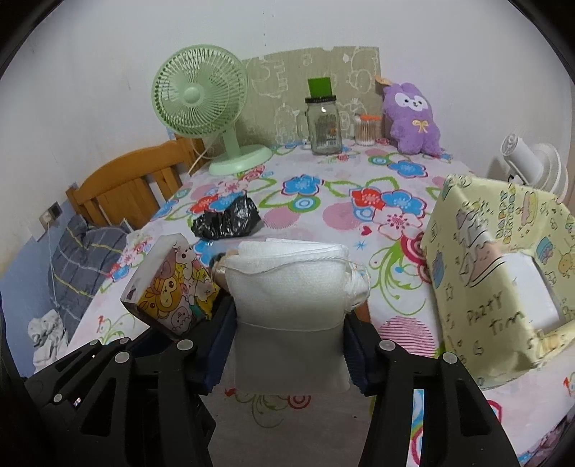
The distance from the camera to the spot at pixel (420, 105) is 38.7 cm.
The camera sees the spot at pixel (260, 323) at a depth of 10.2 cm.
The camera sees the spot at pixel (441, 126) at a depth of 48.0 cm.
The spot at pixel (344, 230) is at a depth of 27.1 cm.
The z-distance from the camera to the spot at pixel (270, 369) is 10.4 cm.
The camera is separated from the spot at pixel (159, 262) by 10.3 cm.
